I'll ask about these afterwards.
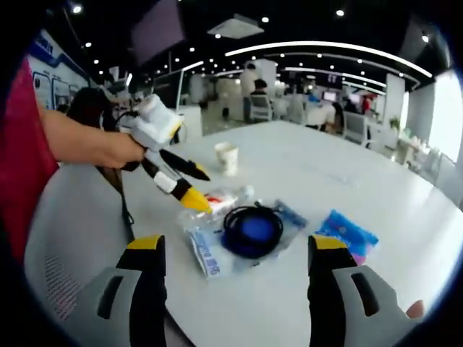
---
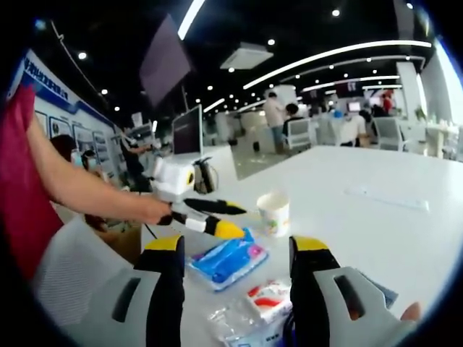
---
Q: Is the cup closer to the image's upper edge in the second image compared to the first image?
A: No
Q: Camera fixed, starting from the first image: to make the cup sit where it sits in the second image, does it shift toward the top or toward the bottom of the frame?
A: Toward the bottom
